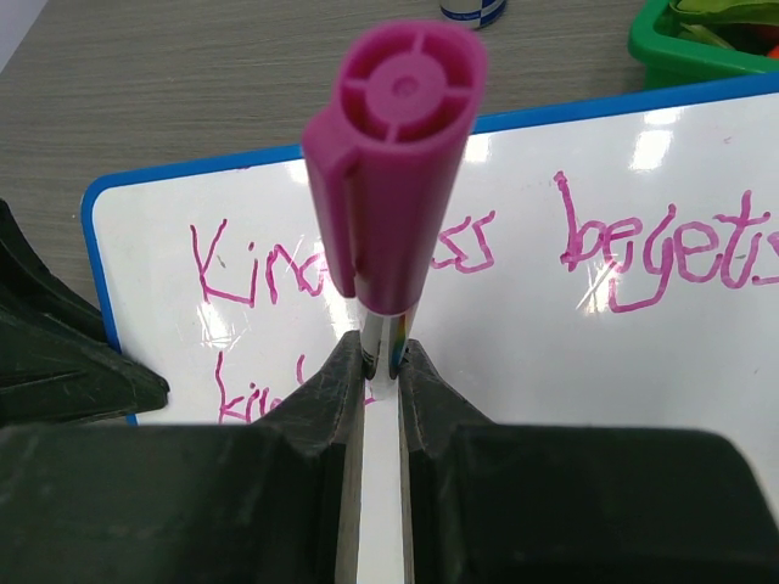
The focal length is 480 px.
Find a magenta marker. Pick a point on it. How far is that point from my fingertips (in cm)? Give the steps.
Where the fingertips would meet: at (382, 349), depth ~ 14.9 cm
Magenta marker: at (382, 149), depth ~ 4.5 cm
Forward = object depth - fingertip depth = 4.5 - 14.9 = -10.4 cm
Right of the fingertips ~ 0.2 cm
Down from the fingertips ~ -3.1 cm
Distance = sqrt(forward**2 + right**2 + down**2) = sqrt((-10.4)**2 + 0.2**2 + (-3.1)**2) = 10.9 cm
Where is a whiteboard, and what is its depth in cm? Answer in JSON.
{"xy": [601, 291], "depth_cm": 16.2}
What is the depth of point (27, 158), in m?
0.480
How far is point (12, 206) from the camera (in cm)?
45.7
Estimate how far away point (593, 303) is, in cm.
16.4
